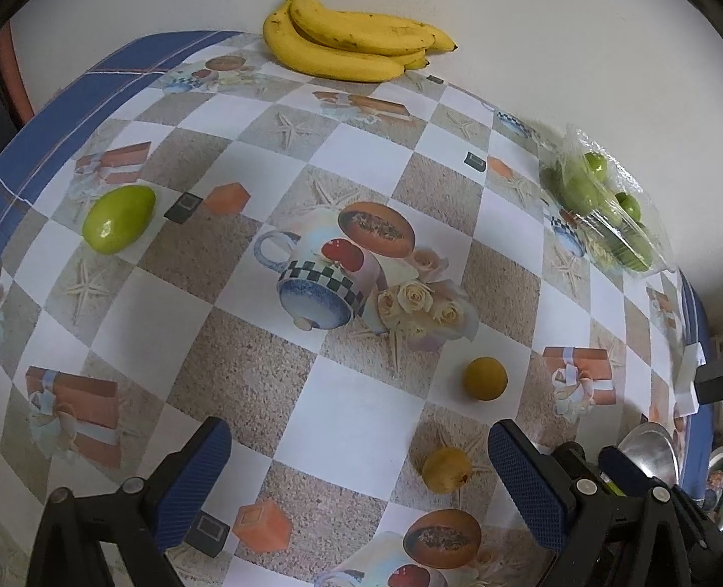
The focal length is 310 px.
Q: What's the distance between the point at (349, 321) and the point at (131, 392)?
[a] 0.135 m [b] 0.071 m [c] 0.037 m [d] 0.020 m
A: [a]
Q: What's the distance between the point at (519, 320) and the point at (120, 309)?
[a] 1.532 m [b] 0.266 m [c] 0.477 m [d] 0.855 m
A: [b]
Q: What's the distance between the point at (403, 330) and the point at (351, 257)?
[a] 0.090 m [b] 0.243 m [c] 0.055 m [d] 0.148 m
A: [c]
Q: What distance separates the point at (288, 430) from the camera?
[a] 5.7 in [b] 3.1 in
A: [a]
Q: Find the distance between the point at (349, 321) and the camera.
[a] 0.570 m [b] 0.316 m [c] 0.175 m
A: [c]
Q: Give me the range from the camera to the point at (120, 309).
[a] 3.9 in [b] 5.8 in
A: [b]
